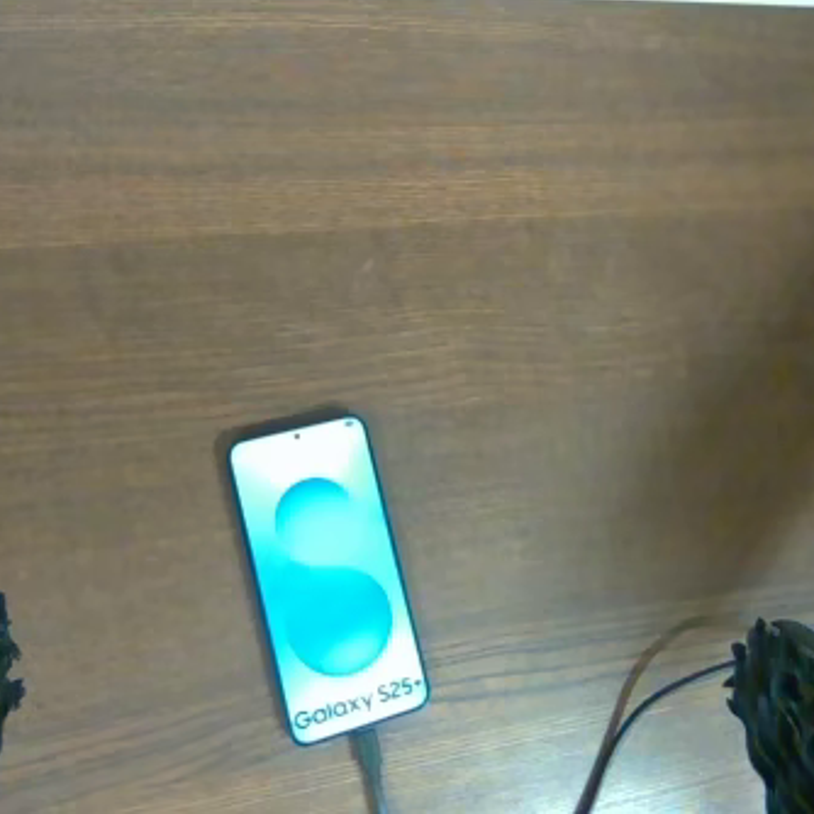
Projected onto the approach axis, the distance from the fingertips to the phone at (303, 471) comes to 28 cm.
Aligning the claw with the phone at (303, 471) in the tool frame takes 4 cm left and 15 cm down.
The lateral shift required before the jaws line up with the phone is 4 cm left.
